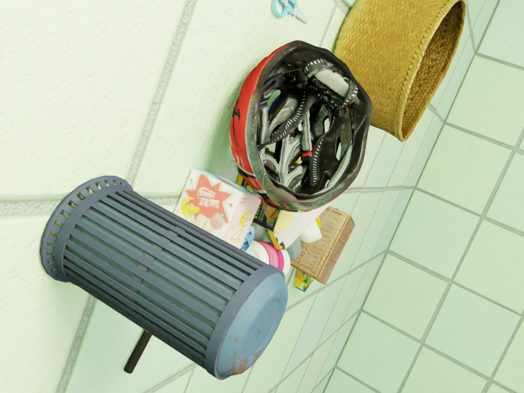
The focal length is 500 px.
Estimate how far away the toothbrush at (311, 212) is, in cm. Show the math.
Edge pixels: (309, 150), (313, 221)
True size parallel to the image plane ≈ 15.9 cm
Apparent size = √((313 − 309)² + (221 − 150)²) = 71 px
Distance from the camera = focal length × true size / apparent size = 500 × 15.9 / 71 = 112.0 cm
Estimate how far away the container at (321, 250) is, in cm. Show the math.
Edge pixels: (341, 211), (307, 274)
True size parallel to the image plane ≈ 19.1 cm
Apparent size = √((341 − 307)² + (274 − 211)²) = 72 px
Distance from the camera = focal length × true size / apparent size = 500 × 19.1 / 72 = 132.6 cm
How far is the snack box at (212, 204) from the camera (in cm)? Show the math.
Edge pixels: (182, 191), (252, 223)
True size parallel to the image plane ≈ 11.7 cm
Apparent size = √((252 − 182)² + (223 − 191)²) = 77 px
Distance from the camera = focal length × true size / apparent size = 500 × 11.7 / 77 = 76.0 cm
